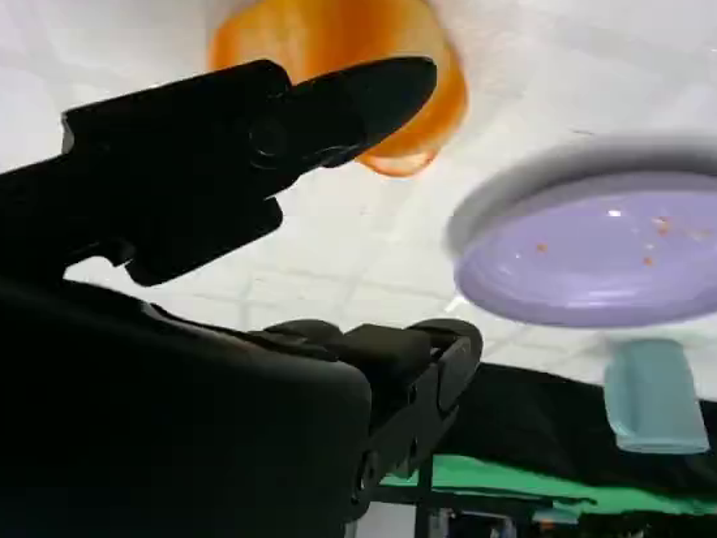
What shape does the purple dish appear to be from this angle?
It looks like an elongated oval.
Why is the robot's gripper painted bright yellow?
The gripper isn't yellow; it's black.
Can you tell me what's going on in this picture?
A black robotic gripper is held over a white surface with an orange object and a light purple dish with small orange specks, while a pale teal item sits near a dark area.
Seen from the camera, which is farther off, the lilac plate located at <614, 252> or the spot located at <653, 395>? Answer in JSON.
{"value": "spot located at <653, 395>"}
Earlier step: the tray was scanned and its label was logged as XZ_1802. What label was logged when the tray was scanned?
XZ_1802
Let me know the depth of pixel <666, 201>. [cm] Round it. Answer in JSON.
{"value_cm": 26}
